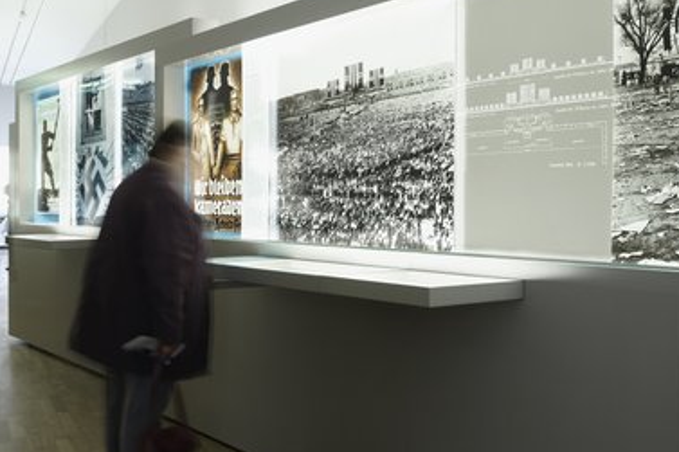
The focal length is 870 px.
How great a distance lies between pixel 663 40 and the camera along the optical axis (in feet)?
9.04

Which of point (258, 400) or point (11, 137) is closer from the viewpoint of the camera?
point (258, 400)

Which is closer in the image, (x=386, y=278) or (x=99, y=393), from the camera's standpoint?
(x=386, y=278)

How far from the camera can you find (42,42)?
48.2 feet

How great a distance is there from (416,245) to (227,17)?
13.0 feet

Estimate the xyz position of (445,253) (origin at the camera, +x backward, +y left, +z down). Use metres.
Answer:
(-3.47, -0.41, 0.11)

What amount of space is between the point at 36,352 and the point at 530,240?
5277mm

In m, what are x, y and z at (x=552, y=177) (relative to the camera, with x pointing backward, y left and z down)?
(-3.06, -0.72, -0.17)

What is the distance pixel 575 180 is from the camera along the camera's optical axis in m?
2.99

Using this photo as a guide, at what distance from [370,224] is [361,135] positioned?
0.40 meters

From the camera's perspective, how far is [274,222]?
4.50 meters

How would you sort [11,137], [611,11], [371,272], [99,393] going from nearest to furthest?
1. [611,11]
2. [371,272]
3. [99,393]
4. [11,137]

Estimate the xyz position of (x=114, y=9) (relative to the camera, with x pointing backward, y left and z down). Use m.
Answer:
(-11.69, 3.08, -2.96)

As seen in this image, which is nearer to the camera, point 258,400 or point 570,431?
point 570,431

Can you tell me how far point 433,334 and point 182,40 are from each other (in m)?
2.59

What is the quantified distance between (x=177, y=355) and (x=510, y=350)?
4.12ft

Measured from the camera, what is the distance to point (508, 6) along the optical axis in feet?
10.5

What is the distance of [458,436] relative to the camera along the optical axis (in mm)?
3321

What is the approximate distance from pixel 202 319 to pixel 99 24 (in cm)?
1056

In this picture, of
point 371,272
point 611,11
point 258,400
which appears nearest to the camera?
point 611,11

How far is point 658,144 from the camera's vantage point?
276 cm

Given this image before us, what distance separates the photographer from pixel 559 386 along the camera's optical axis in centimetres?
296

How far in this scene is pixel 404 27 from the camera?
12.0 ft
